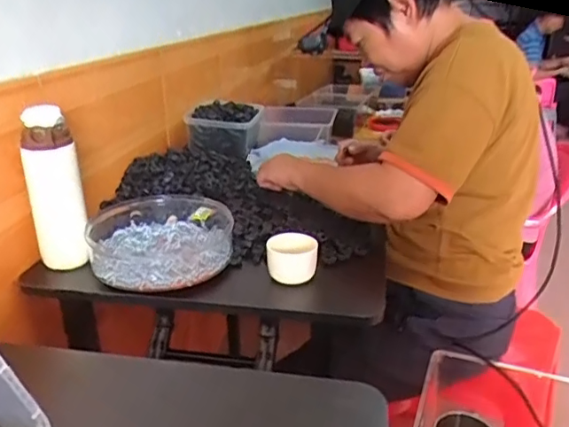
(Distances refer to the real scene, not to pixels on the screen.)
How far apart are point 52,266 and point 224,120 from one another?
57.7 centimetres

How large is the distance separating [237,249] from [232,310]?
0.391ft

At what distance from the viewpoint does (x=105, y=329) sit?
104.4 centimetres

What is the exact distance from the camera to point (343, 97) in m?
2.819

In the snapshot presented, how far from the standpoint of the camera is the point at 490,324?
943 millimetres

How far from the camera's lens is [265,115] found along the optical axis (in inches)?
75.38

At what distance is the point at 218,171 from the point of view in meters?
1.042

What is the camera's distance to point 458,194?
34.70 inches

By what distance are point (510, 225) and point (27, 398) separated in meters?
0.802

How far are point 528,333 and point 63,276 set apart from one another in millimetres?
905

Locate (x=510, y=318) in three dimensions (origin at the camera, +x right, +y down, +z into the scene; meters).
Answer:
(0.404, 0.187, 0.960)

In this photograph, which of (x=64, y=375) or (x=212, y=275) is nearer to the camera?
(x=64, y=375)

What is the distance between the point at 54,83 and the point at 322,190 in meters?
0.613

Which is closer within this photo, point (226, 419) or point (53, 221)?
point (226, 419)

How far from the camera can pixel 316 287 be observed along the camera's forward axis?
726 mm

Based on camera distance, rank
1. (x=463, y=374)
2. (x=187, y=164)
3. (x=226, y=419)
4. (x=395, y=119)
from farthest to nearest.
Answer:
(x=395, y=119) → (x=187, y=164) → (x=463, y=374) → (x=226, y=419)

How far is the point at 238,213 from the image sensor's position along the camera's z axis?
0.965 meters

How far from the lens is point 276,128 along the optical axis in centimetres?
192.2

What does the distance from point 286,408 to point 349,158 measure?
0.658 metres

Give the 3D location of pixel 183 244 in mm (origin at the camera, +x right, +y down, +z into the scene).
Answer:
(-143, 45, 762)

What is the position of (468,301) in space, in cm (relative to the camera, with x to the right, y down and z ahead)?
(31.7, 15.2, 92.8)

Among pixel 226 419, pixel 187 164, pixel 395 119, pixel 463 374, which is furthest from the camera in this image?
pixel 395 119
